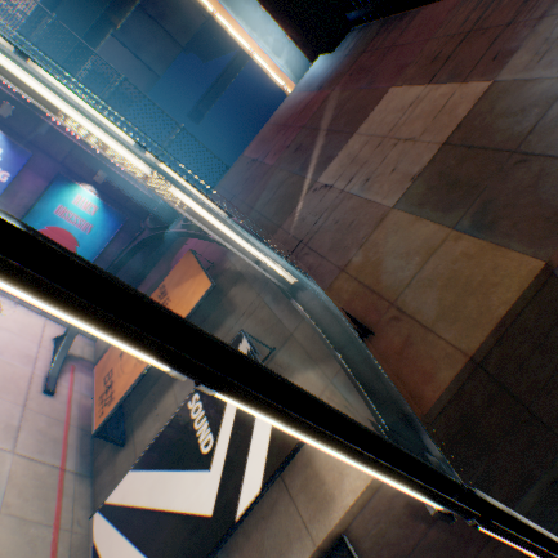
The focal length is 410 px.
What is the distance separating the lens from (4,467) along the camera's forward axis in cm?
880

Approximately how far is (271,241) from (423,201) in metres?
2.76

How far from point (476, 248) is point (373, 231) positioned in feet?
6.89

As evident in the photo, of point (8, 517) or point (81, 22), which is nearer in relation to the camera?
point (8, 517)

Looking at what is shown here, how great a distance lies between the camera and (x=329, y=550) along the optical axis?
544 cm

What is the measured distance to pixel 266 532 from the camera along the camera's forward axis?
6082 millimetres

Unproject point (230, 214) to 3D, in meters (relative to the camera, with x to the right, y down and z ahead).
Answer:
(-1.09, -1.47, 8.98)

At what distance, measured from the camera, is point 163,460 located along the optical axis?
7142 mm

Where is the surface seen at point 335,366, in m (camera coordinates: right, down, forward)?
(0.88, 1.33, 6.71)

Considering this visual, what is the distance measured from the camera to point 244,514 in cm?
541

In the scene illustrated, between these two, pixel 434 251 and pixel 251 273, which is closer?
pixel 434 251

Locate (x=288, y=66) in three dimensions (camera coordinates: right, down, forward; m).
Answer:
(0.43, -10.39, 19.09)

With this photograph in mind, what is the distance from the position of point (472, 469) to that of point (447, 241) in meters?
3.25

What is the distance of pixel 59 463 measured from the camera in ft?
32.5

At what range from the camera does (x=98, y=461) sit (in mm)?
10585

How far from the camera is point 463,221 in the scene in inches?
251

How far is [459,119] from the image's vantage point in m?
7.62

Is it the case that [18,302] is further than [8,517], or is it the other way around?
[18,302]

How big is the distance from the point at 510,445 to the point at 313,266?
430 centimetres

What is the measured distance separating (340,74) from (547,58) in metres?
7.07

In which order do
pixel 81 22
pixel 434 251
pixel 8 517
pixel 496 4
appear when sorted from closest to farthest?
1. pixel 434 251
2. pixel 8 517
3. pixel 496 4
4. pixel 81 22

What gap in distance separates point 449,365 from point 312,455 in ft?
7.61

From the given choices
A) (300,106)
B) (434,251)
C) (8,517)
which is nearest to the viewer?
(434,251)
